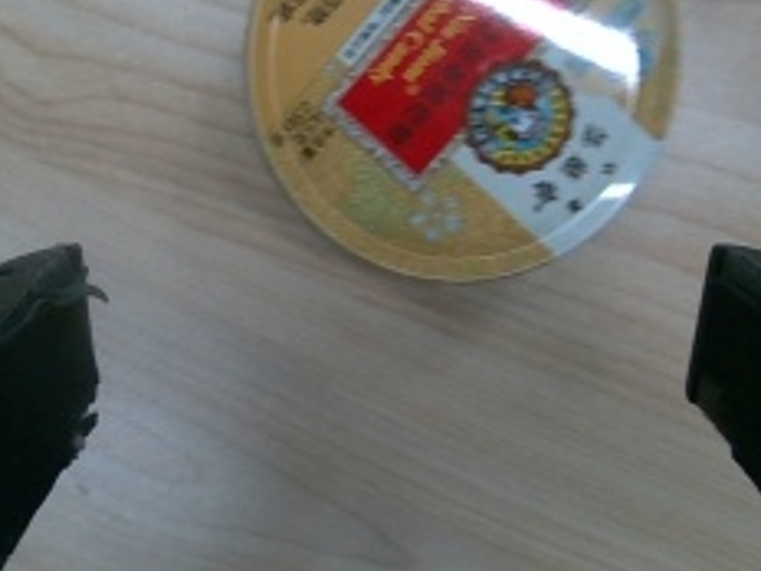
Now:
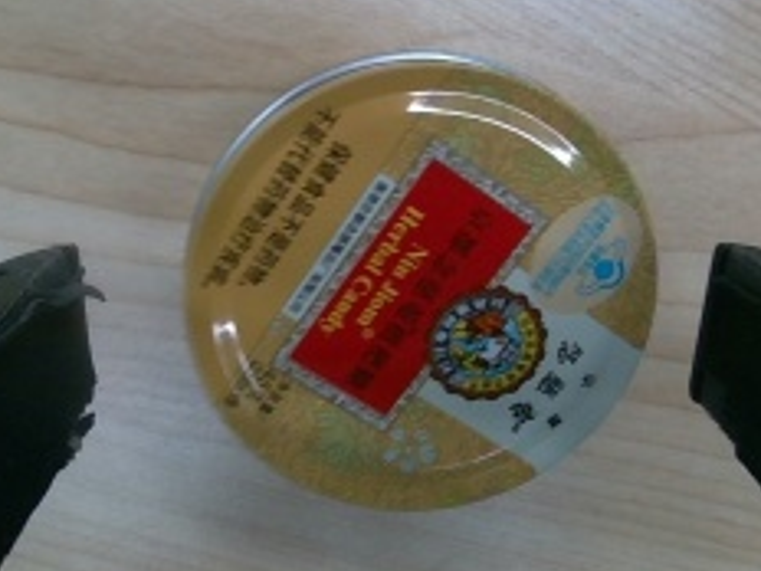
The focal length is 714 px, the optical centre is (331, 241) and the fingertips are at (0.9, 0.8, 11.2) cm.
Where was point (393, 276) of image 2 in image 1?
[441, 35]
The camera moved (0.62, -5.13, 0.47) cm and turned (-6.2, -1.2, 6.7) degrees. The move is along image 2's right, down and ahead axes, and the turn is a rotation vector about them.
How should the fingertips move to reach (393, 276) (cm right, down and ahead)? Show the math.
In image 1: (441, 35)
Lens distortion: small
With the camera's turn undone = (441, 35) rotated by (6.2, 1.2, -6.7) degrees = (430, -65)
Parallax in y = -65 - 276 = -341 px
Pixels from centre = -65 - 241 = -306 px
Depth = (focal length * move down - pixels from centre * move ahead) / parallax = (714 * (-5.13) - (-306) * 0.47) / (-341) = (-3662.82 - (-143.82)) / (-341) = -3519 / (-341) = 10.3 cm
Right of the camera = (x - centre x) * depth / focal length = (393 - 331) * 10.3 / 714 = 0.9 cm
Down from the camera = (y - centre y) * depth / focal length = (276 - 241) * 10.3 / 714 = 0.5 cm
From the fingertips = (right, down, depth) - fingertips = (0.9, 0.5, 10.3) - (0.9, 0.8, 11.2) = (0.0, -0.3, -0.9) cm
Between the fingers? yes
